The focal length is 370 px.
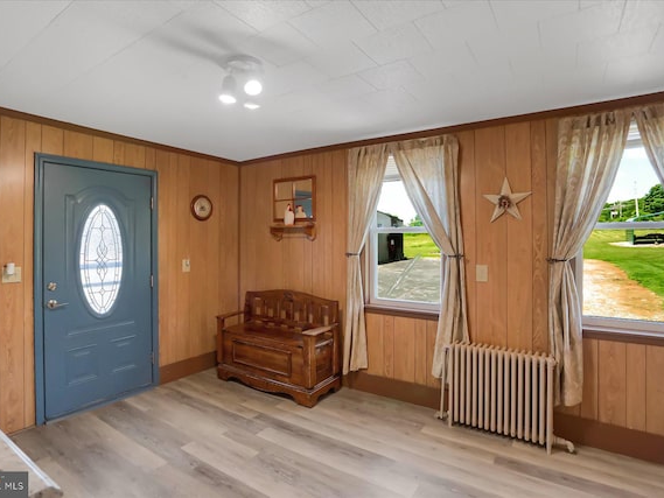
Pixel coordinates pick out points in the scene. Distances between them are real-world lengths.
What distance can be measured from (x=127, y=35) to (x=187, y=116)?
1091mm

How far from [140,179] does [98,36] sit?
1922 mm

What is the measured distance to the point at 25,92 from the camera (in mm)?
2292

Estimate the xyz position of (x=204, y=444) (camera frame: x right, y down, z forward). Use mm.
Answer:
(-896, 1379, 2564)

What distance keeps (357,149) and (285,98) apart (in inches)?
47.1

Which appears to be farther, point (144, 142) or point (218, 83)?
point (144, 142)

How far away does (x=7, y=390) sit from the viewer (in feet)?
8.56

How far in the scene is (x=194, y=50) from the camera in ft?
5.89

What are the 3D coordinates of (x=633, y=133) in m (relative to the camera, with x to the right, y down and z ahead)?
(2.02, -0.78, 2.53)

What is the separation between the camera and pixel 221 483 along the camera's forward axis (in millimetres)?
2165

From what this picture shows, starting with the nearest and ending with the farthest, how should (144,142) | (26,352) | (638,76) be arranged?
(638,76) < (26,352) < (144,142)

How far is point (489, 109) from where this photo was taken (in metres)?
2.66

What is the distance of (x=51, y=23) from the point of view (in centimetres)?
157

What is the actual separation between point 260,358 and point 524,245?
8.07 feet

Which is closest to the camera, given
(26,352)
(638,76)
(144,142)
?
(638,76)

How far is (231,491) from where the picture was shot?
82.5 inches

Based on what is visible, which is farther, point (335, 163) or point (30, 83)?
point (335, 163)

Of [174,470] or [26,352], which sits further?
[26,352]

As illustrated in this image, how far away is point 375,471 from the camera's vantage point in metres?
2.30

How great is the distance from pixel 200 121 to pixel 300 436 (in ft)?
8.29

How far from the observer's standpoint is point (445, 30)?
5.48ft

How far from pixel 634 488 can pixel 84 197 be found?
4.30 meters

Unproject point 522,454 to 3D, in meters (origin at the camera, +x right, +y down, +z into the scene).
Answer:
(1.28, 1.38, 2.51)
